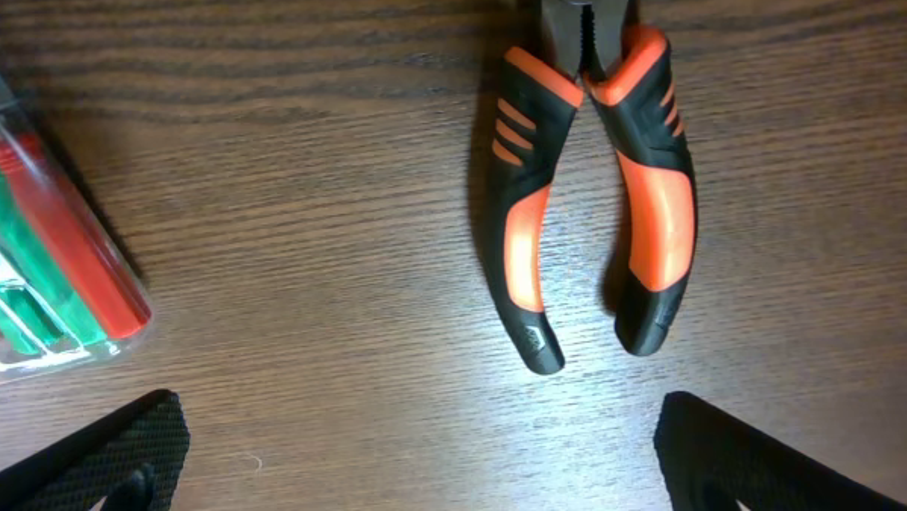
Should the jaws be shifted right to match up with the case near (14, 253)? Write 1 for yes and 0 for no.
0

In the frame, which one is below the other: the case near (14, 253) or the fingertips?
The fingertips.

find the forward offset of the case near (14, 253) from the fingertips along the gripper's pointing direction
Roughly 33 millimetres.

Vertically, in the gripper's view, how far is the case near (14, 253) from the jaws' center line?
18 millimetres up.

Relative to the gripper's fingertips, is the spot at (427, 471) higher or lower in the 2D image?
Lower.

